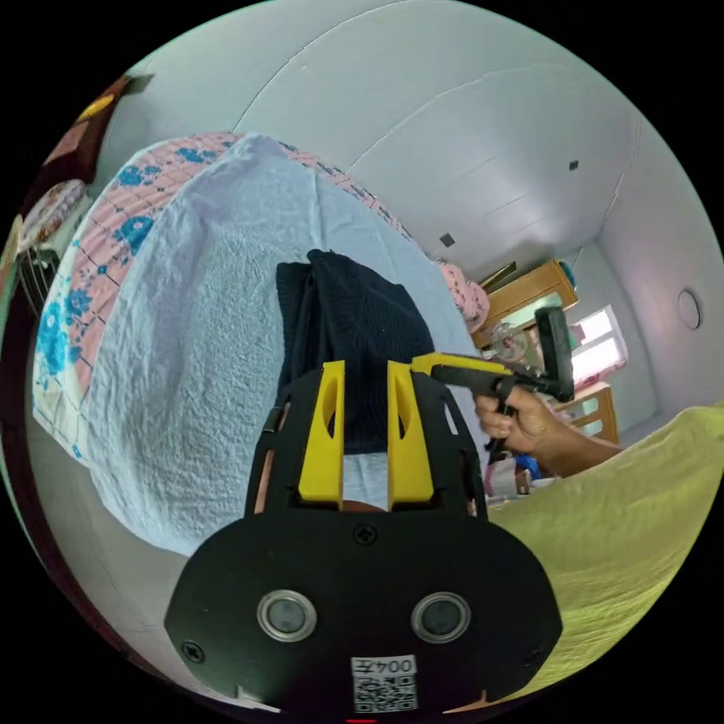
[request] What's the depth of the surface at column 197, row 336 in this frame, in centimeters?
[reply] It's roughly 17.5 centimeters from the lens.
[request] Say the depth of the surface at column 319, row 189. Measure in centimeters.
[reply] Around 48.4 centimeters.
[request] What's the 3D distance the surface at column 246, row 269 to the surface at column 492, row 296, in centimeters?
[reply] Estimated: 325.1 centimeters.
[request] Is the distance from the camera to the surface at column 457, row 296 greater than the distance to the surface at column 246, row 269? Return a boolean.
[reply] true
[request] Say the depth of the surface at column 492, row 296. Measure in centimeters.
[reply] I'd estimate 264.0 centimeters.
